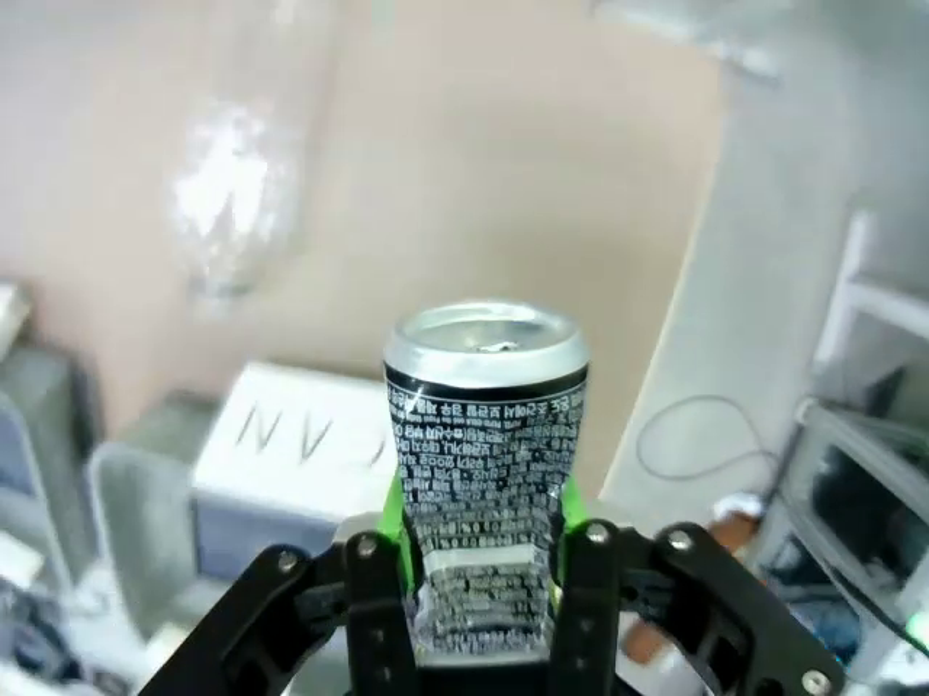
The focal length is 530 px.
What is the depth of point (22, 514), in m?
0.42
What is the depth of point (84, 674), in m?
0.75
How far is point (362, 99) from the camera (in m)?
0.31
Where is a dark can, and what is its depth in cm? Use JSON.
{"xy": [486, 464], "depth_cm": 11.4}
